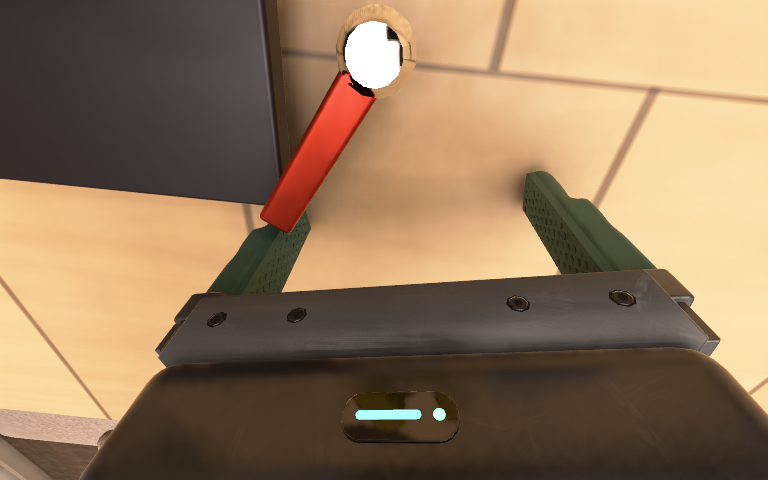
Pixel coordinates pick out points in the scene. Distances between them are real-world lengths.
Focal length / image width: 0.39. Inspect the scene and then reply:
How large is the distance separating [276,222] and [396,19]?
0.08 meters

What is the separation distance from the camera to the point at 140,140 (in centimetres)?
12.8

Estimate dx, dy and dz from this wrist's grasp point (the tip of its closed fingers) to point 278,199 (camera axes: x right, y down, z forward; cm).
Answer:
(-5.4, 0.4, -4.1)

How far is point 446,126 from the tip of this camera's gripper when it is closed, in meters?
0.04

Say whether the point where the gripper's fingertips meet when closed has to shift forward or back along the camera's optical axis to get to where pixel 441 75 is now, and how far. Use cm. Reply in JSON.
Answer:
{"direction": "back", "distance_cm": 3.1}

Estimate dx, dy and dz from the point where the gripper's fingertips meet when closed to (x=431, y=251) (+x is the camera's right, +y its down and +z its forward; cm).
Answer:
(1.4, 2.6, 1.9)

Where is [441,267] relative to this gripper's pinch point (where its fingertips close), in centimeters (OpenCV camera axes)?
(2.1, 3.5, 2.5)

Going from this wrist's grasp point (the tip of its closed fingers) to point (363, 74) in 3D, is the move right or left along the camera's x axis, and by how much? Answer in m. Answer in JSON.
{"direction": "left", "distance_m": 0.019}

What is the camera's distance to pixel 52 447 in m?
2.41

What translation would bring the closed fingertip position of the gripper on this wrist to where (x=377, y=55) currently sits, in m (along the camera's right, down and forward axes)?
(-0.015, -0.031, -0.076)

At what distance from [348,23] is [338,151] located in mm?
37

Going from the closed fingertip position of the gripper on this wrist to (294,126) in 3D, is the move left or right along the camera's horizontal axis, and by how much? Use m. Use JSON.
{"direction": "left", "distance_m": 0.055}

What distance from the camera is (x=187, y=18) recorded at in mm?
104

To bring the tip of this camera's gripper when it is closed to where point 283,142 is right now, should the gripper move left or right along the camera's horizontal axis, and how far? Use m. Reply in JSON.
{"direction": "left", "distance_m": 0.055}

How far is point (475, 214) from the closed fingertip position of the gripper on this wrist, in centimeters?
3.5

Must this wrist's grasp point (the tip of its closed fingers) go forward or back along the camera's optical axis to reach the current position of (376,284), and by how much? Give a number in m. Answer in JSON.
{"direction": "forward", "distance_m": 0.035}

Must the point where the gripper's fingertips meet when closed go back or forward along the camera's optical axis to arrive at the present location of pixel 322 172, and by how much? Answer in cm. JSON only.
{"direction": "back", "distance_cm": 4.8}

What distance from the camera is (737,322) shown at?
19.8cm

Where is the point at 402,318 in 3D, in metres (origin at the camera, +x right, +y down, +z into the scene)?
(0.004, 0.017, 0.070)
